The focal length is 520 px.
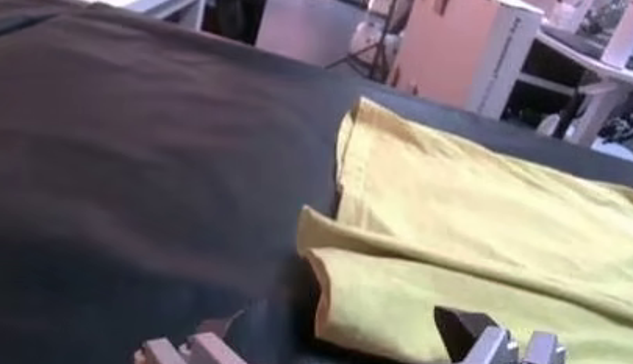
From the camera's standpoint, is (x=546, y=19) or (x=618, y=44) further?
(x=546, y=19)

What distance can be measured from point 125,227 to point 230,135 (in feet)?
0.489

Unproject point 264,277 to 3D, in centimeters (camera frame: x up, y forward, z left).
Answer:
(-5.1, 27.2, 2.8)

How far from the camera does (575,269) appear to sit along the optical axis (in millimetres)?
363

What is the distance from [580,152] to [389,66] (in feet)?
10.599

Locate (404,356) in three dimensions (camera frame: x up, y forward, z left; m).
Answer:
(-0.088, 0.254, -0.044)

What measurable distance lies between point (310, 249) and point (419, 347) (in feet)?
0.262

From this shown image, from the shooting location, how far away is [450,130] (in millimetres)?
559

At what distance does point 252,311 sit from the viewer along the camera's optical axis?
0.239m

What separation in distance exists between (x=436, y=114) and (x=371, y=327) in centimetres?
38.4

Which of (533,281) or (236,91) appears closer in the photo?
(533,281)

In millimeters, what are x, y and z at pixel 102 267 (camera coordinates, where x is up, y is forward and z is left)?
(-41, 245, 103)

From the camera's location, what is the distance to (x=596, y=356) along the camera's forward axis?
0.904 feet

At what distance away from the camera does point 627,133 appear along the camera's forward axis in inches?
83.52

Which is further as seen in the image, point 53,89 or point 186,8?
point 186,8

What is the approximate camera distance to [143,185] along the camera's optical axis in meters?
0.315

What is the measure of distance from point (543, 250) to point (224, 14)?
1662mm

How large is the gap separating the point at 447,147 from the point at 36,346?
1.274 feet

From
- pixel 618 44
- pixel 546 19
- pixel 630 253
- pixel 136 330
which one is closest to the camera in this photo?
pixel 136 330

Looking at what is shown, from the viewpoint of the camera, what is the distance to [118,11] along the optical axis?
0.604 metres

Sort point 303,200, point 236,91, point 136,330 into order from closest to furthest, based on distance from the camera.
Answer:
point 136,330 → point 303,200 → point 236,91

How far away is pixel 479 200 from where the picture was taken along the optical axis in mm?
422

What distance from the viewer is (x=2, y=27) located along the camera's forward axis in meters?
0.468
